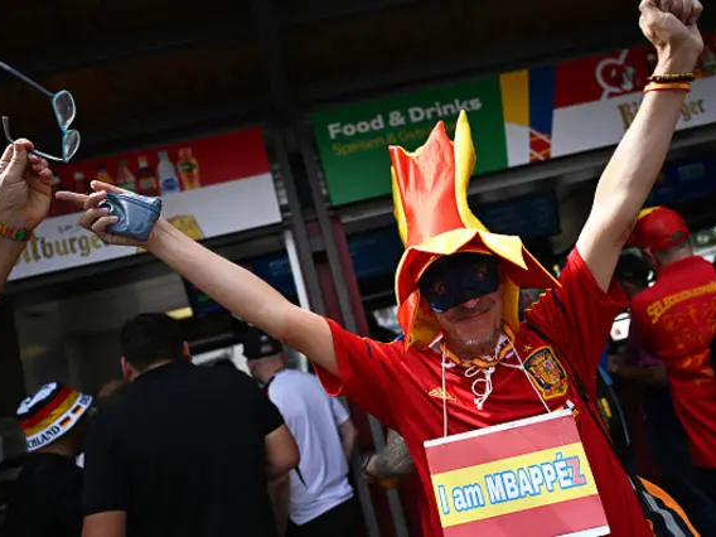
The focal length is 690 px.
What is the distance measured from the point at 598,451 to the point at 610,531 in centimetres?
21

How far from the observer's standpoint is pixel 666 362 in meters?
3.49

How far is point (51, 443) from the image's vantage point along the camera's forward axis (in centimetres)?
312

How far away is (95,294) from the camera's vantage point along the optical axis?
20.4 ft

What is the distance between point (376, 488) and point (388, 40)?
2.66 m

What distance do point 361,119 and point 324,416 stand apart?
1.80 meters

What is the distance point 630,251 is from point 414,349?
5631 mm

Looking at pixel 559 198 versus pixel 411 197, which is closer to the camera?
pixel 411 197

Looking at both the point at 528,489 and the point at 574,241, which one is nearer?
the point at 528,489

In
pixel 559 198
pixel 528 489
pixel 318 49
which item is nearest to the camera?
pixel 528 489

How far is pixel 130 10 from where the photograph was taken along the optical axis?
11.1 ft

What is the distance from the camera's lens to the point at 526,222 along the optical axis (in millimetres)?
5914

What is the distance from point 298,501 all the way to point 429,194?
2.41 meters

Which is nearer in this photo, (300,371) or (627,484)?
(627,484)

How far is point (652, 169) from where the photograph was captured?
1.94 meters

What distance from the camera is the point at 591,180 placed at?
5.44 m

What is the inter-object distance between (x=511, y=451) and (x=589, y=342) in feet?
1.54

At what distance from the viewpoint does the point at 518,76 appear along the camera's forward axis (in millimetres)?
4288

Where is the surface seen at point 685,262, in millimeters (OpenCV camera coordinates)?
(1641, -29, 3411)

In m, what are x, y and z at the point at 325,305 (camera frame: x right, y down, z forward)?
(-0.19, 0.23, 4.15)

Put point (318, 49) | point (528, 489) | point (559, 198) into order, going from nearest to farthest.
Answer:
point (528, 489) → point (318, 49) → point (559, 198)

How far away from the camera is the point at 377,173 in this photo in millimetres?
4159

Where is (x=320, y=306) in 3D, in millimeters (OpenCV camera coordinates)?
(-221, 229, 4082)
